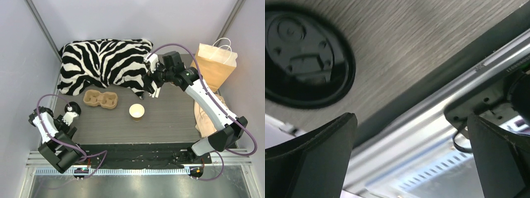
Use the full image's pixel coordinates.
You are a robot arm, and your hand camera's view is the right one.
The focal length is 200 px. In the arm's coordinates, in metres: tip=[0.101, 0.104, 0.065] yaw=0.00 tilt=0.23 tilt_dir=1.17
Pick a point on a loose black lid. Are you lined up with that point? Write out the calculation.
Loose black lid: pixel (302, 56)
Where the gripper would land: (406, 77)
Error right in the image ≈ -0.089 m
Error up in the image ≈ 0.030 m
Image right, in the arm's axes = (cos(yaw), sin(yaw)) = (cos(0.00), sin(0.00)) = (1.000, 0.000)
Image up, in the arm's axes = (-sin(yaw), cos(yaw)) = (0.000, 1.000)
Move = error right × image right + error up × image up = -0.089 × (1.000, 0.000) + 0.030 × (0.000, 1.000) = (-0.089, 0.030) m
Target = tip + move = (0.101, 0.104) + (-0.089, 0.030) = (0.012, 0.134) m
Distance to move = √((-0.089)² + 0.030²) = 0.094 m
Lined up (within 0.02 m)? 0.094 ≥ 0.02, so no
